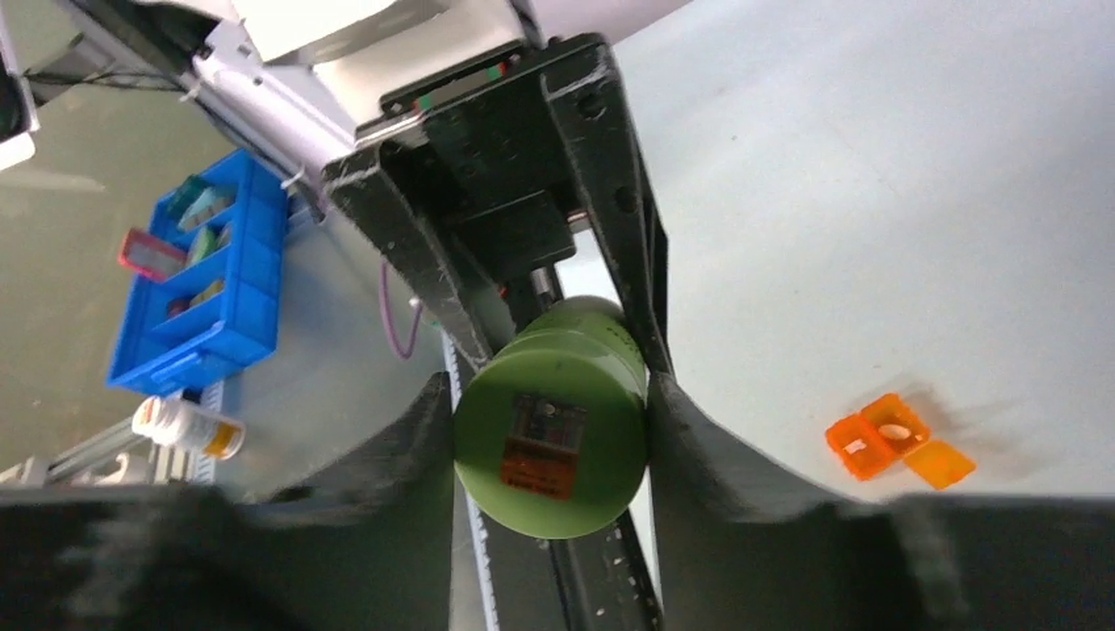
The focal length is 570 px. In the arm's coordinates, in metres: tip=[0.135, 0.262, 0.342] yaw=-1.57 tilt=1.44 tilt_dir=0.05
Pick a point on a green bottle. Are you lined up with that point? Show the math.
Green bottle: pixel (547, 420)
Where the gripper would land if lowered straight down: (737, 556)
Error right in the image ≈ 0.002 m
Error up in the image ≈ -0.015 m (measured in the arm's xy plane; from this camera angle, the point appears above the landing spot)
Image right, in the arm's axes = (cos(yaw), sin(yaw)) = (cos(-1.57), sin(-1.57)) = (0.001, -1.000)
Image up, in the arm's axes = (-sin(yaw), cos(yaw)) = (1.000, 0.001)
Move = error right × image right + error up × image up = 0.002 × (0.001, -1.000) + (-0.015) × (1.000, 0.001) = (-0.015, -0.002) m
Goal = tip + move = (0.135, 0.262) + (-0.015, -0.002) = (0.120, 0.260) m
Distance to move = √((-0.015)² + (-0.002)²) = 0.015 m
Lined up (within 0.02 m)? 0.015 < 0.02, so yes
